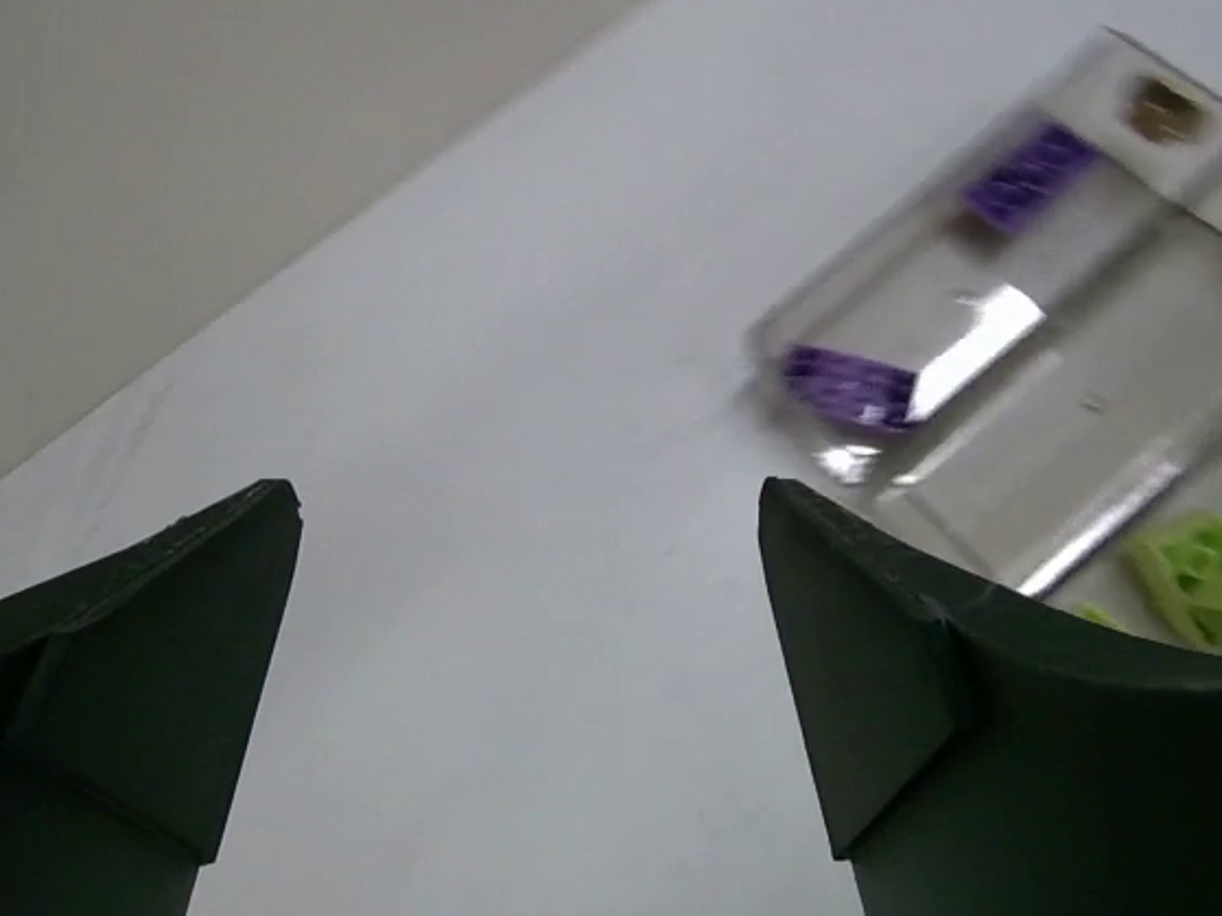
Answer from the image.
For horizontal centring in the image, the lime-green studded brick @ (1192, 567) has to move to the left.
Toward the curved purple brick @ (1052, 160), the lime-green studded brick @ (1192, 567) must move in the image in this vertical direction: up.
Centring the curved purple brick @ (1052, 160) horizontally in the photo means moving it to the left.
